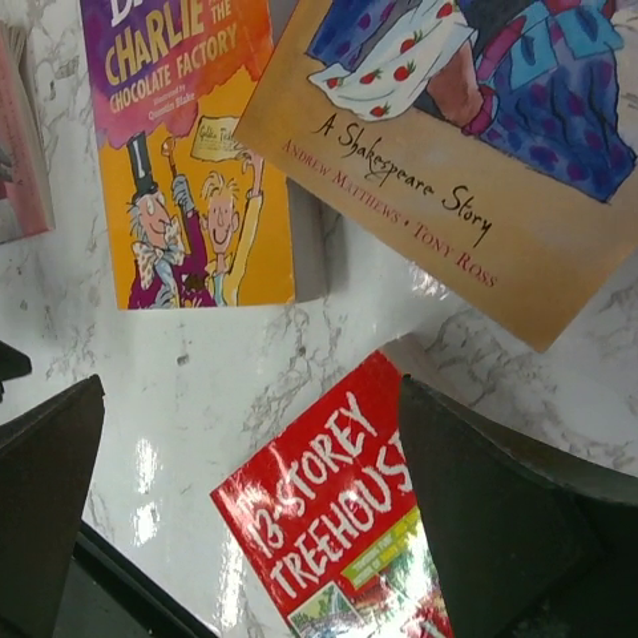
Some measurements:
### If each half of the frame held a separate inventory, which half's inventory, right or left, would contain the cover @ column 499, row 136?
right

### Which way should the cover @ column 499, row 136 slide to get farther from the centre of the photo, left or right?
right

